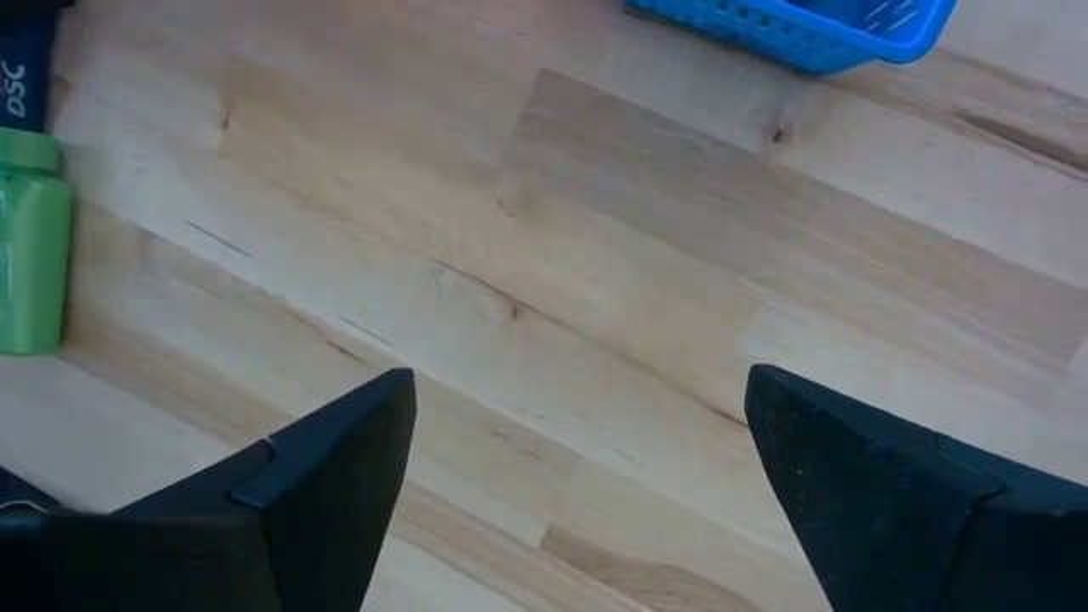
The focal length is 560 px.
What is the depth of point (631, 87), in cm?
21.5
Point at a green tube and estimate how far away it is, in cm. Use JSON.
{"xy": [31, 238], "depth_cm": 24.3}
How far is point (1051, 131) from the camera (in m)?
0.192
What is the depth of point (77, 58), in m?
0.256
